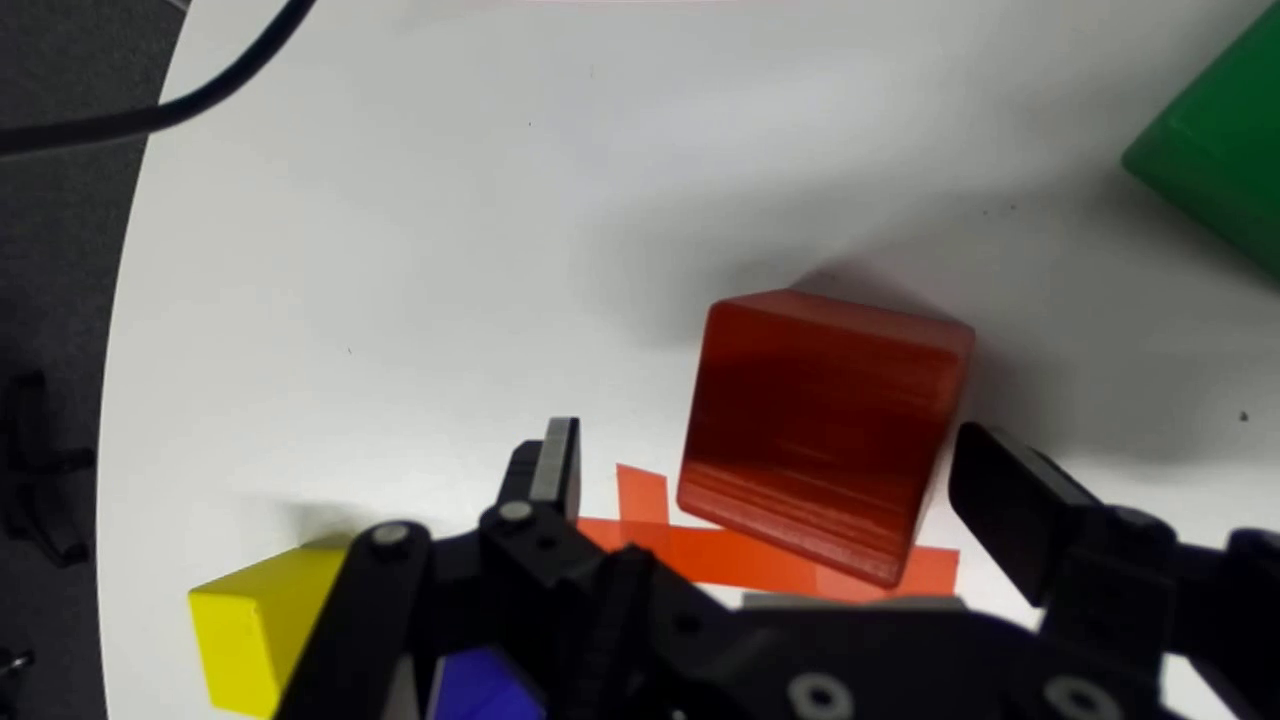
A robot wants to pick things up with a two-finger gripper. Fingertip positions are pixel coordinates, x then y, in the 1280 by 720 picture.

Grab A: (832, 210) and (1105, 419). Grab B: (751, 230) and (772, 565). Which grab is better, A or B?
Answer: B

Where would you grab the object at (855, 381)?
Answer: [[759, 544], [866, 255]]

